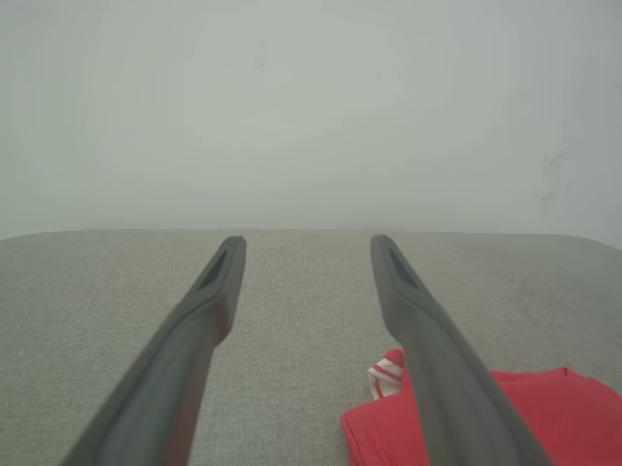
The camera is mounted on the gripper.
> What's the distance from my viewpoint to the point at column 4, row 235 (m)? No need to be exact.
Estimated at 0.68m.
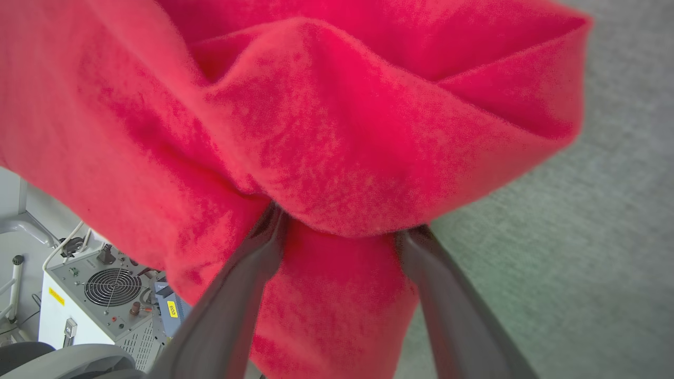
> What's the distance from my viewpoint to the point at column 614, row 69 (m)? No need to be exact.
Estimated at 0.06m.
